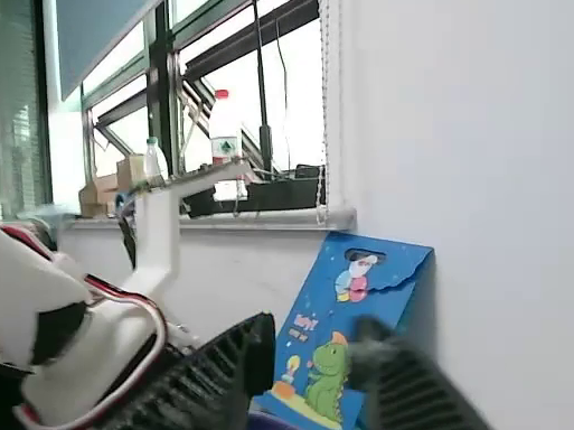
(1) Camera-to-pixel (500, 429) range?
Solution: It's about 538 mm away.
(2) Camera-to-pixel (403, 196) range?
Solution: It's about 640 mm away.
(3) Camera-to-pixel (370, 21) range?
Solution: It's about 682 mm away.
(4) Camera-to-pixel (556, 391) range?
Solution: It's about 486 mm away.
